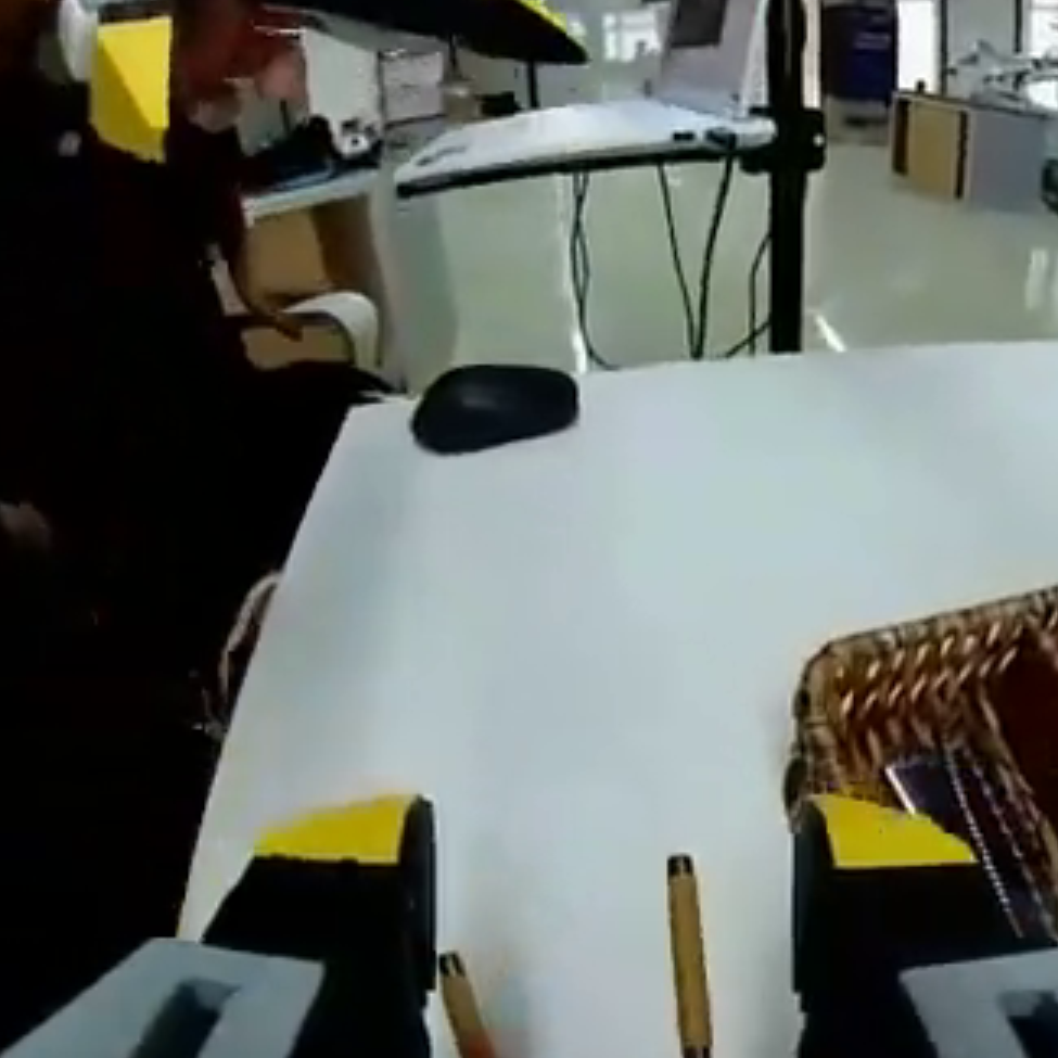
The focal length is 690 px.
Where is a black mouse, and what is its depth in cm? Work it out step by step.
Pixel: (483, 405)
Opposite edges: (413, 417), (577, 393)
Size in the image = √((577 - 413)² + (417 - 393)²) = 166 px
Real size ≈ 10.0 cm
Depth = focal length × real size / size in the image = 690 × 10.0 / 166 = 41.6 cm
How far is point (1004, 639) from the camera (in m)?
0.200
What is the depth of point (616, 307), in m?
2.724
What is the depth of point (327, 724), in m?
0.238
